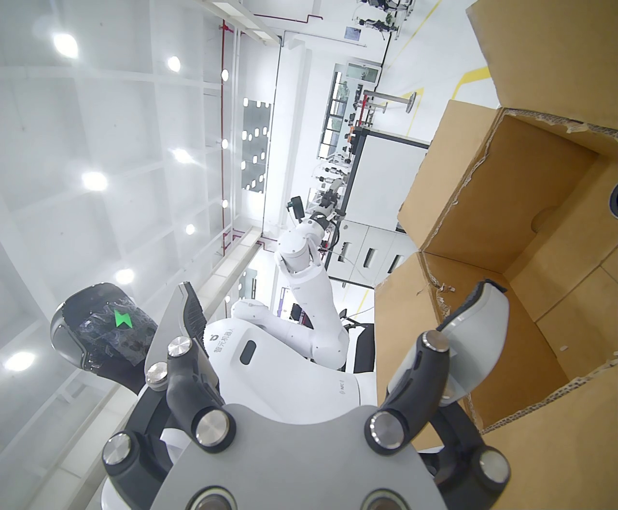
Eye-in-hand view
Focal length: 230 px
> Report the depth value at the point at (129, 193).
Measured from the camera, the point at (129, 193) is 3.47 metres away.
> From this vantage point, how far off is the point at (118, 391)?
Measured from the camera, the point at (118, 391) is 3.33 metres away.
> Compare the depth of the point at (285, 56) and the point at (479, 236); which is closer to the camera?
In the comparison between the point at (285, 56) and the point at (479, 236), the closer to the camera is the point at (479, 236).
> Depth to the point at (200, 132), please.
The range from the camera to the point at (200, 132) is 4.42 metres.
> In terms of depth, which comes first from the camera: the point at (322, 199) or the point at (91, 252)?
Measured from the camera, the closer of the point at (322, 199) and the point at (91, 252) is the point at (322, 199).
